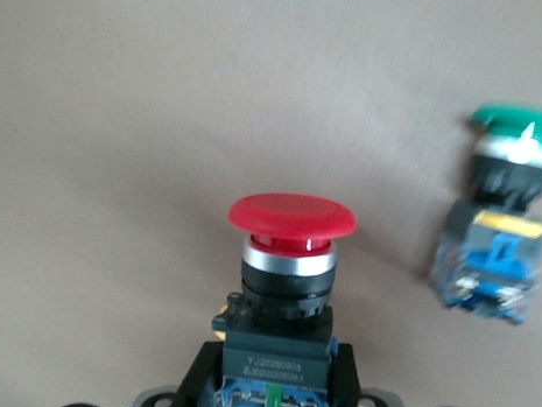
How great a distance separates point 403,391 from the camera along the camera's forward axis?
20.2 centimetres

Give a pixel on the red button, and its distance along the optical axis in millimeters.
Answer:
(288,218), 132 millimeters

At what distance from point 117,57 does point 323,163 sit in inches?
4.13

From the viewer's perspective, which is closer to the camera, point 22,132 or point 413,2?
point 413,2

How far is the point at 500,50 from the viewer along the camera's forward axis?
182 millimetres

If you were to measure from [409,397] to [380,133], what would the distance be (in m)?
0.12

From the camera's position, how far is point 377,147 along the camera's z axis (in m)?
0.19

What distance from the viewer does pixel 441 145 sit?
18.9 cm

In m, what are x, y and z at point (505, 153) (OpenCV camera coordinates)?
(0.085, -0.018, 0.158)

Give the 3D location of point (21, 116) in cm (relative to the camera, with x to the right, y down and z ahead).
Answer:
(-11.6, -4.1, 22.0)

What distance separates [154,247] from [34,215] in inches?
2.40

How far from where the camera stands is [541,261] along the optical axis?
0.19 meters

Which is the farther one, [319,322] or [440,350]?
[440,350]

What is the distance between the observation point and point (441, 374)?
19.9 centimetres

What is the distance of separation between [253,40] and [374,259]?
0.11m

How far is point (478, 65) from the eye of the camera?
0.18 m

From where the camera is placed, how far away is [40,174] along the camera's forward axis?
0.727 ft

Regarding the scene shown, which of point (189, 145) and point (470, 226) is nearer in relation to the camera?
point (470, 226)
